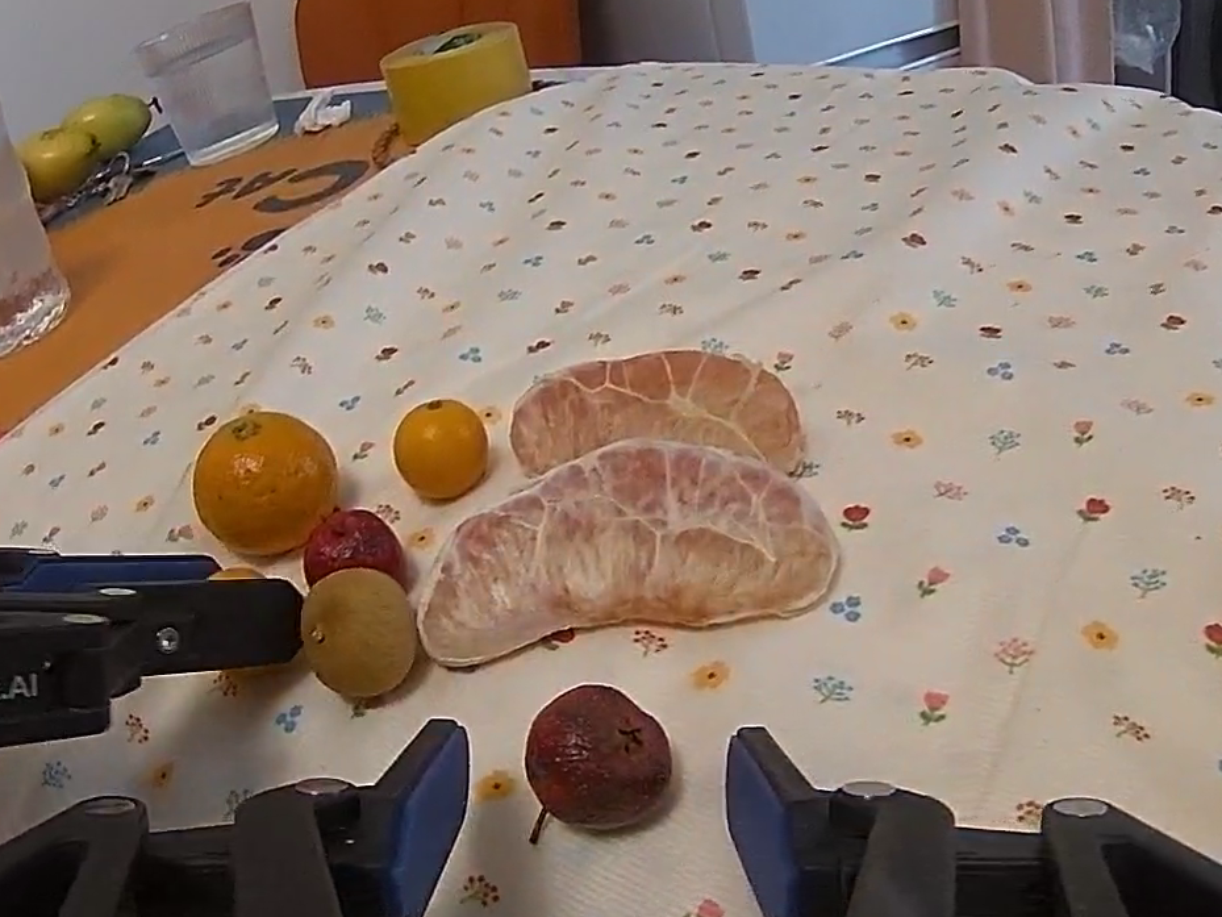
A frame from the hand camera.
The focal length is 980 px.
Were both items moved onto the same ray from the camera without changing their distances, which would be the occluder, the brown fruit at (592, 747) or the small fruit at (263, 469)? The brown fruit
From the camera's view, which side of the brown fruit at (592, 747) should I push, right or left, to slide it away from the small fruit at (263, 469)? Left
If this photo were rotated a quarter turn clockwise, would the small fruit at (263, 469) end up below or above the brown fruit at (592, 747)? Above
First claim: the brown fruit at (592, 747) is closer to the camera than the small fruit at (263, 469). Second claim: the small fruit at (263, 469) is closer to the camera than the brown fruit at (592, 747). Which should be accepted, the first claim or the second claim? The first claim
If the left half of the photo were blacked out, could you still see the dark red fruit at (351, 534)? No
